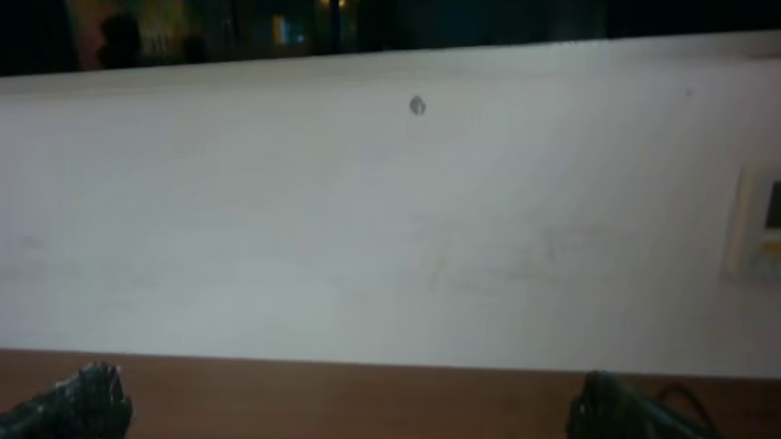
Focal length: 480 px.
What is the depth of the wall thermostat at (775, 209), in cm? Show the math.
True size ≈ 12.0 cm
Edges: (775, 169), (775, 276)
Size in the image = 276 - 169 = 107 px
Depth = focal length · true size / size in the image = 480 · 12.0 / 107 = 53.8 cm
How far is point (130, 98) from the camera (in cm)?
56.8
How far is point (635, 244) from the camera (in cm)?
54.0
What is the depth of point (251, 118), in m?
0.556
